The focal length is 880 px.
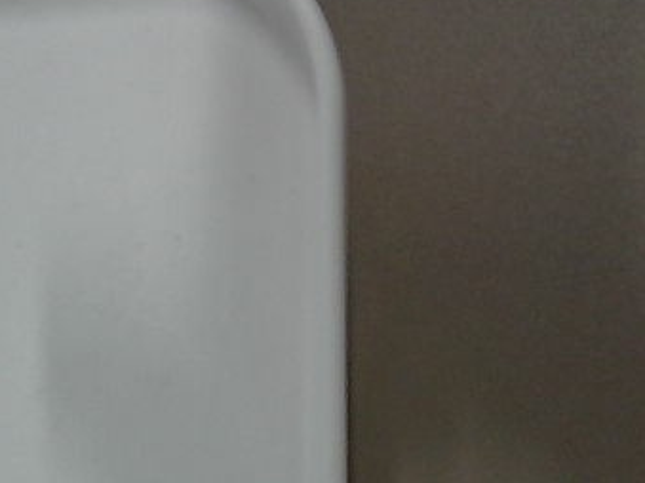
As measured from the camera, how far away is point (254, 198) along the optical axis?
0.621ft

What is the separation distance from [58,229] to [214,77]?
1.97 inches

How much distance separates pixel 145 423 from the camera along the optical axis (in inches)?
7.65

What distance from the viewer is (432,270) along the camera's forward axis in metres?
0.19

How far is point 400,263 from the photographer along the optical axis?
195mm

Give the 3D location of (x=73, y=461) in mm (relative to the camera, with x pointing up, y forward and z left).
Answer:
(-50, 197, 57)

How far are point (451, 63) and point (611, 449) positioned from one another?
3.39 inches

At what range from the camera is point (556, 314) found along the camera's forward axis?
7.25 inches

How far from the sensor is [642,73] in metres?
0.18

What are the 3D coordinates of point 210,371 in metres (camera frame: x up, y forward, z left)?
(-0.029, 0.191, 0.025)

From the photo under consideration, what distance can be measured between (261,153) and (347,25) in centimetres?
3.5

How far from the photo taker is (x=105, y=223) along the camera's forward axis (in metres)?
0.20

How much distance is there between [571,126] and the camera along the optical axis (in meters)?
0.18

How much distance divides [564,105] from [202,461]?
0.350ft

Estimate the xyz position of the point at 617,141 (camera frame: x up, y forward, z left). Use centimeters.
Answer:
(2.0, 17.9, -5.8)

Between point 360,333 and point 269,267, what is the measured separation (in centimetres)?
2.7

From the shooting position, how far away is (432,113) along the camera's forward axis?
19.2cm
